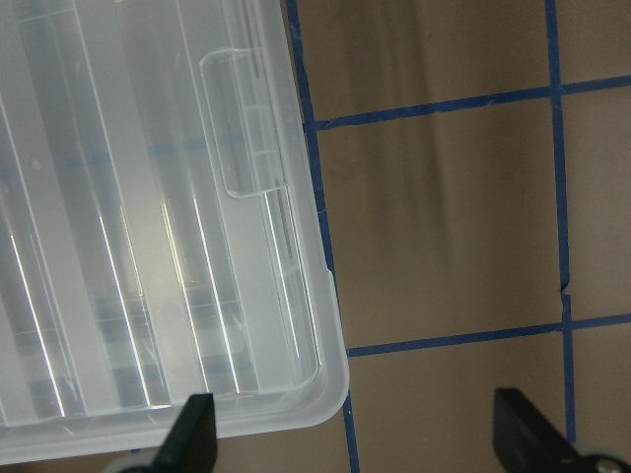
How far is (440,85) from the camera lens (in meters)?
0.439

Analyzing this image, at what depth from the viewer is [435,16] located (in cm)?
42.8

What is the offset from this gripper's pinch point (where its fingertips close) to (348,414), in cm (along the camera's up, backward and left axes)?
(-13.9, -34.7, -2.2)

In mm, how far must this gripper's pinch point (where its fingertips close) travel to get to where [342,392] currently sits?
151

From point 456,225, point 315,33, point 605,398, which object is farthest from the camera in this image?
point 605,398

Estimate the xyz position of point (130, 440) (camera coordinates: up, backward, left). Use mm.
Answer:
(-148, -331, 135)

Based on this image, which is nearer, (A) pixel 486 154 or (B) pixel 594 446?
(A) pixel 486 154

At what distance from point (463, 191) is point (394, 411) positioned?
250mm

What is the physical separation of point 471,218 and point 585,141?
130 mm

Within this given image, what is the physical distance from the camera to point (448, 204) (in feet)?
1.510

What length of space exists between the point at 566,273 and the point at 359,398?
0.834 feet

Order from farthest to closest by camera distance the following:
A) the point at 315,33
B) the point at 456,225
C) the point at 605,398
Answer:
the point at 605,398 > the point at 456,225 > the point at 315,33

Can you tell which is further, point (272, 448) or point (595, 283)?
point (272, 448)

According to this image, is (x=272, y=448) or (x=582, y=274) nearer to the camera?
(x=582, y=274)

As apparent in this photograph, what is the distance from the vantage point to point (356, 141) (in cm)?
45.1

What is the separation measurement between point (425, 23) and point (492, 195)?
178 mm

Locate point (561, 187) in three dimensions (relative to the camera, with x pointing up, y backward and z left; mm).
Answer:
(48, -454, -242)

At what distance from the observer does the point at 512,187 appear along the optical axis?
45.6 cm

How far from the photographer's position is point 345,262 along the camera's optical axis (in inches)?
18.66

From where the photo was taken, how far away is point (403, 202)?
461 mm

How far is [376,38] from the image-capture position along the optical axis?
43.3cm

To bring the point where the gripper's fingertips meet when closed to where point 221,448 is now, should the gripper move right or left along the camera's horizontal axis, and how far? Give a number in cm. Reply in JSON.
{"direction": "left", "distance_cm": 12.1}

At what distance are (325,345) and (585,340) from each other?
339mm

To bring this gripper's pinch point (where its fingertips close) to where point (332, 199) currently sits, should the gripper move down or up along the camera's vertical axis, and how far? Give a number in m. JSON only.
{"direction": "up", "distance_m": 0.095}

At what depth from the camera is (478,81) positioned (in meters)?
0.437

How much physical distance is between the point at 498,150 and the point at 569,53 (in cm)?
10.8

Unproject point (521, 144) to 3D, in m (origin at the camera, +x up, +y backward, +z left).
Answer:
(0.090, -0.447, -0.199)
